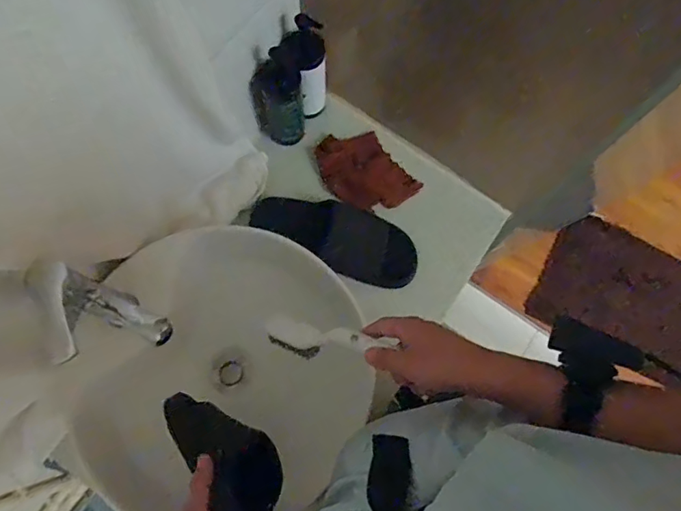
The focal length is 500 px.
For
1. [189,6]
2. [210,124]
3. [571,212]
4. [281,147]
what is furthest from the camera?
[571,212]

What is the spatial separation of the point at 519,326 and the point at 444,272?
2.276 ft

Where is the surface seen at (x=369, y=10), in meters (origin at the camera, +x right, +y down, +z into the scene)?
(0.050, -0.424, 0.868)

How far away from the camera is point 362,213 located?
86.7 cm

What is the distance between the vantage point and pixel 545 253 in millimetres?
1574

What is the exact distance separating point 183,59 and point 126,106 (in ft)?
0.353

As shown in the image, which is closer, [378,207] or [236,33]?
[236,33]

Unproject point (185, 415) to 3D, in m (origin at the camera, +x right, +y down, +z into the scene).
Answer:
(-0.186, 0.193, 0.603)

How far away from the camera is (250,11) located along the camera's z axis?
0.722 meters

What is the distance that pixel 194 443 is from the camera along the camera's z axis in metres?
0.570

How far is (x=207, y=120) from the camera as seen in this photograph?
787 mm

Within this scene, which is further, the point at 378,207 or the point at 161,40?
the point at 378,207

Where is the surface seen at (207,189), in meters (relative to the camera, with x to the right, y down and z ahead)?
(-0.216, -0.107, 0.814)

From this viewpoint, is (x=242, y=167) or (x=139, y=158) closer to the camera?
(x=139, y=158)

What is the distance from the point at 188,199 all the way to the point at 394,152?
0.363 metres

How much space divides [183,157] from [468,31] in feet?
1.571

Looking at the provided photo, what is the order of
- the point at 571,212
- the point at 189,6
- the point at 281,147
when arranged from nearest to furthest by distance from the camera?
the point at 189,6
the point at 281,147
the point at 571,212

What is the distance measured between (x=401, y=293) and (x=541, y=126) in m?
0.343

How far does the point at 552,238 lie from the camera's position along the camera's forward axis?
1557 mm

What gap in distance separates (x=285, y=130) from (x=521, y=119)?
0.387 metres

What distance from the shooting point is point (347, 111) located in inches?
36.55

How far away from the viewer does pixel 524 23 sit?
685 mm

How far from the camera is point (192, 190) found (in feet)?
2.608
